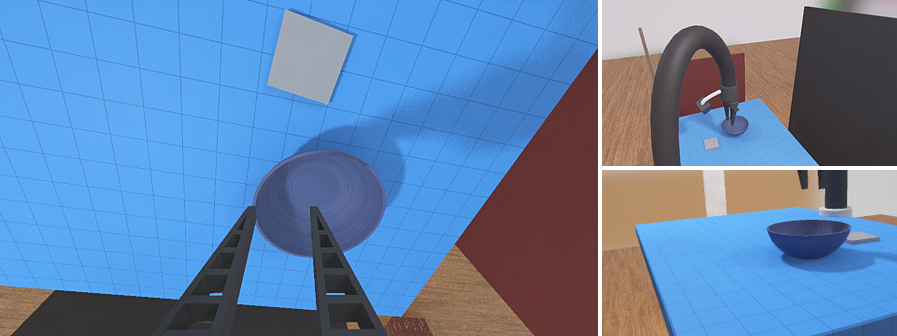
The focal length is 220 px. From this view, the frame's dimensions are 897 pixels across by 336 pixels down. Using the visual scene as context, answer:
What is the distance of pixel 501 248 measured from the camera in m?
0.518

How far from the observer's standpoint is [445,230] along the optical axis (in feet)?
0.997

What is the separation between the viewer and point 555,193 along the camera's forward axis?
440 millimetres

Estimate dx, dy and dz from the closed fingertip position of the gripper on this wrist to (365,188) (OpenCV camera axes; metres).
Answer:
(0.082, -0.007, 0.090)

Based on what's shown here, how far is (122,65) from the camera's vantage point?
0.635 feet

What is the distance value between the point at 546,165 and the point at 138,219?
0.743m

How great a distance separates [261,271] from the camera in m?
0.326

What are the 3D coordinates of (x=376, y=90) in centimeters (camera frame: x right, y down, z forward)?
(7.4, -7.5, 21.3)

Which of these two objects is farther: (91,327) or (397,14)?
(91,327)

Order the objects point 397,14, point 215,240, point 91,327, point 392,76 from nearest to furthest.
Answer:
point 397,14 → point 392,76 → point 215,240 → point 91,327

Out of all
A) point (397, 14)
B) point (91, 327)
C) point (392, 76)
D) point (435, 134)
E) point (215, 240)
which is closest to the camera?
point (397, 14)

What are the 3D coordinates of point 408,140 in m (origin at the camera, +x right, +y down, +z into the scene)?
(0.118, -0.030, 0.239)

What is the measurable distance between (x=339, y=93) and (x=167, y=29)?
0.515 feet

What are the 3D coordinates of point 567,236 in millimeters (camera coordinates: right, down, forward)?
(502, 128, 412)

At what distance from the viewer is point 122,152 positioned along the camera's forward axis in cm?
23.1

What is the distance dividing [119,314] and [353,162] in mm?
691

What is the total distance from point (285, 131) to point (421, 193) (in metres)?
0.186

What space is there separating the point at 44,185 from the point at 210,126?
7.99 inches

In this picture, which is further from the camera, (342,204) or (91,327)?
(91,327)

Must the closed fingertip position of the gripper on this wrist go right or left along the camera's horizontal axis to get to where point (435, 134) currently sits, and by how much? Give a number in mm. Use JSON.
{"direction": "right", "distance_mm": 158}

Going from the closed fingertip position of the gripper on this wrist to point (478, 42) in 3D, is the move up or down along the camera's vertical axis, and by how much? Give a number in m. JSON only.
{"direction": "up", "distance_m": 0.143}

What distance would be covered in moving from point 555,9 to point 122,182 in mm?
447

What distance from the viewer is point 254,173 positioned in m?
0.250

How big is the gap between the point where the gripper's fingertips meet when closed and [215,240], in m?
0.188

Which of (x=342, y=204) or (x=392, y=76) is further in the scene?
(x=342, y=204)

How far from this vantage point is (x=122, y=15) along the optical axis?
177 mm

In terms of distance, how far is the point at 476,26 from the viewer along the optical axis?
19.2 cm
